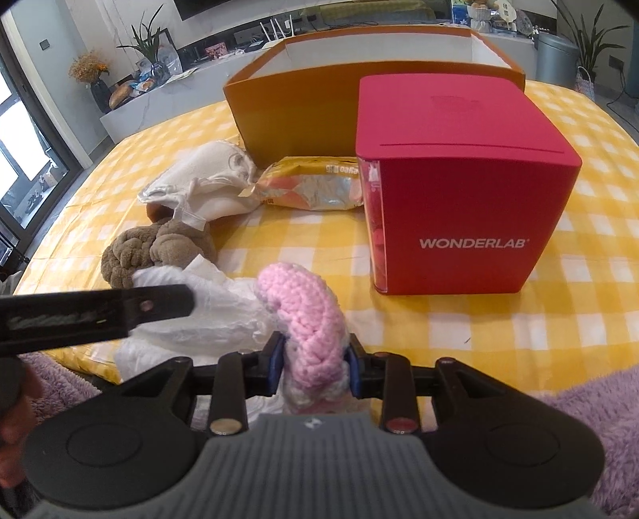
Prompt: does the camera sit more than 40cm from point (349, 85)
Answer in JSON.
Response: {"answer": false}

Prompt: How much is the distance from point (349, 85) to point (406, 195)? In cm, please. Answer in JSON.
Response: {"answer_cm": 15.7}

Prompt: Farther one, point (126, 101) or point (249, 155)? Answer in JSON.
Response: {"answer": "point (126, 101)"}

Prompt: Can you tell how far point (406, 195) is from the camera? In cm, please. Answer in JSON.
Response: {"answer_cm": 13.6}

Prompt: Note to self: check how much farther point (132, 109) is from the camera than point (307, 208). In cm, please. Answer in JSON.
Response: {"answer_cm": 141.6}

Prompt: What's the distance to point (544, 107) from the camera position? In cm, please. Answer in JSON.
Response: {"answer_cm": 32.4}

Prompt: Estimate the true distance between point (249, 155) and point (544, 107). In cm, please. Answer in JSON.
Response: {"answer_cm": 46.4}

